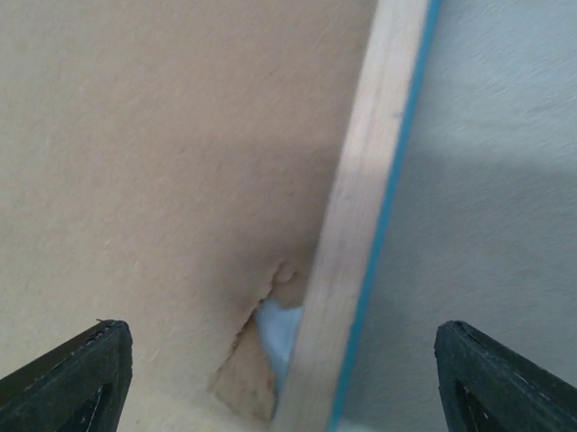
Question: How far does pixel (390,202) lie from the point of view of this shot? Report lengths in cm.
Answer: ~11.8 cm

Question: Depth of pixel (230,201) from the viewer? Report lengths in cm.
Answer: ~13.8 cm

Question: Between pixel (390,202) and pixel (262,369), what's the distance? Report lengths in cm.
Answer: ~6.8 cm

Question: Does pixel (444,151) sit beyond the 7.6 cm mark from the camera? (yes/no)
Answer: yes

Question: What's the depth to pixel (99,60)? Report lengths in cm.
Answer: ~16.6 cm

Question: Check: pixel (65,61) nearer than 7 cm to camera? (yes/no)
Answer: no

